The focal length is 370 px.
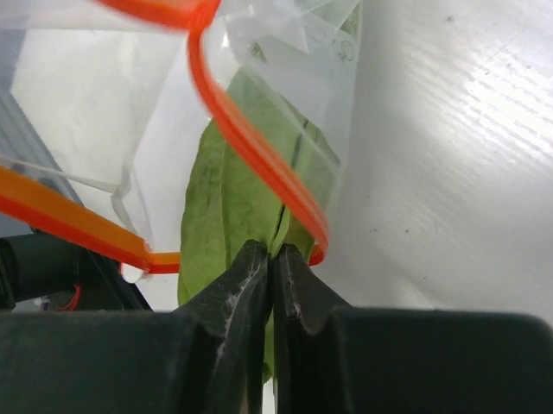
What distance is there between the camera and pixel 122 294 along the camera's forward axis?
346 millimetres

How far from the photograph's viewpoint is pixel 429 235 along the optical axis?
0.626ft

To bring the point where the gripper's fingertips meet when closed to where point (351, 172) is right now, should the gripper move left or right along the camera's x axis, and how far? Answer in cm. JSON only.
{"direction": "right", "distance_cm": 4.5}

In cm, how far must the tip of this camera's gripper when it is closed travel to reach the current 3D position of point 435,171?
9.8

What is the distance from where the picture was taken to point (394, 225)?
20.1 centimetres

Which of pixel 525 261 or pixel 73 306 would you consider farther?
pixel 73 306

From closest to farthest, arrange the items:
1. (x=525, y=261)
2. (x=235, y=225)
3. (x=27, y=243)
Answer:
1. (x=235, y=225)
2. (x=525, y=261)
3. (x=27, y=243)

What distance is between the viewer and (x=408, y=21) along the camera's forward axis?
0.191 metres

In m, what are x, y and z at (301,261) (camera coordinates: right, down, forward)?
(0.008, 0.017, 0.118)

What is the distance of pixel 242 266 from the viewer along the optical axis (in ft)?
0.373

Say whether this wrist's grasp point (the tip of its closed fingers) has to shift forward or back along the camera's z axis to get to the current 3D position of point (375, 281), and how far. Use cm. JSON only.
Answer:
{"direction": "forward", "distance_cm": 5.9}

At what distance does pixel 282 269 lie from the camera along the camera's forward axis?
112 mm

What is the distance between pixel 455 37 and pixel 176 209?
222mm

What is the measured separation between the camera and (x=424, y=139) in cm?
19.0

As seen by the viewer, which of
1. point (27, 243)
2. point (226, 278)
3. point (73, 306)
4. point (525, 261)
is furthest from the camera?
point (73, 306)

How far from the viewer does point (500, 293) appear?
6.88 inches

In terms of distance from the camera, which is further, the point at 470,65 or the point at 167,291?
the point at 167,291

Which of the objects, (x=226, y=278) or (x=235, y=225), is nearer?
(x=226, y=278)

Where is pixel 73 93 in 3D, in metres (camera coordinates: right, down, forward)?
(-0.213, -0.119, 0.387)

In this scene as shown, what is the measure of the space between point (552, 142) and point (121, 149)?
32.1 cm

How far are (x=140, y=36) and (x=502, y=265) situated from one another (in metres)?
0.318

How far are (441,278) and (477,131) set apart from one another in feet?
0.244

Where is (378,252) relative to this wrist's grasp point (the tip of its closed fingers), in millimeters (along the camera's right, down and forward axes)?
(59, 8, 58)

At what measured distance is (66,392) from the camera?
0.096 feet

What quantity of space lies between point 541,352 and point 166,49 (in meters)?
0.320

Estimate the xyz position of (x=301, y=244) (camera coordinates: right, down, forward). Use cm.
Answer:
(1.0, 1.5, 14.4)

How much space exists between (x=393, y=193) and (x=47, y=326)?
0.617 feet
